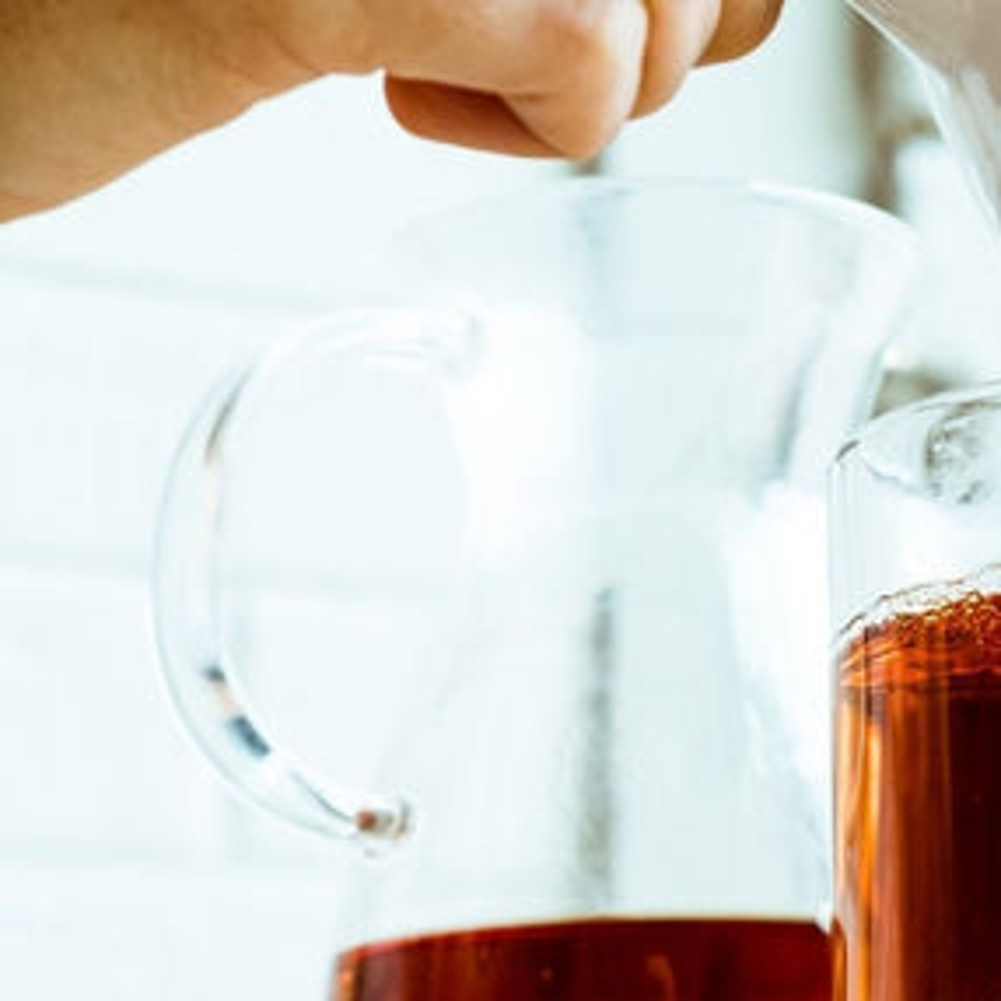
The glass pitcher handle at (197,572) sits 0.639 metres from the camera.
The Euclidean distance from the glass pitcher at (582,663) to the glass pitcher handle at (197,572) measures 0.059 metres.
